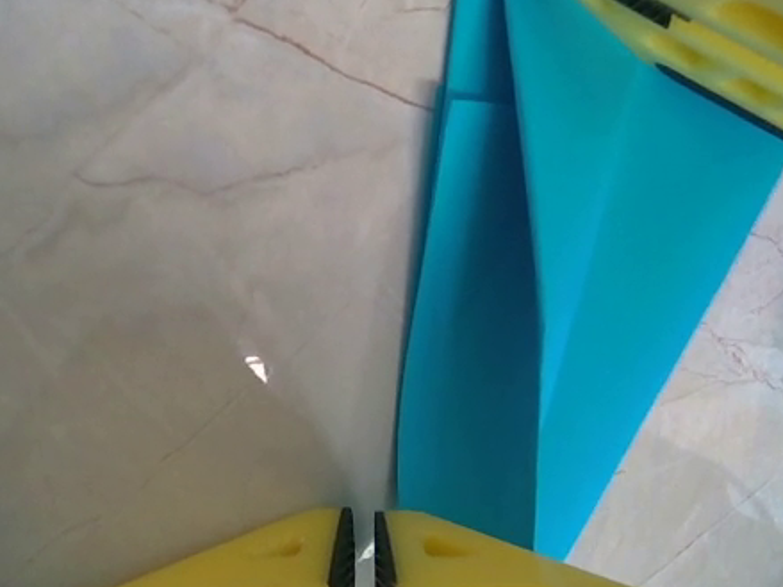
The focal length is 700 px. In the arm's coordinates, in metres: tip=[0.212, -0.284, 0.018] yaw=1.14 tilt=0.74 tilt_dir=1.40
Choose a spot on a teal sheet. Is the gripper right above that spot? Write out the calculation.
Teal sheet: pixel (600, 197)
Going straight down, the gripper lands at: (346, 534)
Gap right in the picture ~ 0.052 m
Gap up in the picture ~ 0.040 m
Picture right, in the arm's axes = (cos(yaw), sin(yaw)) = (cos(1.14), sin(1.14)) = (0.418, 0.909)
Picture up, in the arm's axes = (-sin(yaw), cos(yaw)) = (-0.909, 0.418)
Move = gap right * picture right + gap up * picture up = 0.052 * (0.418, 0.909) + 0.040 * (-0.909, 0.418) = (-0.015, 0.064) m
Goal = tip + move = (0.212, -0.284) + (-0.015, 0.064) = (0.197, -0.220) m
Length of the move = sqrt((-0.015)**2 + 0.064**2) = 0.066 m
Lined up (within 0.02 m)? 0.066 >= 0.02, so no
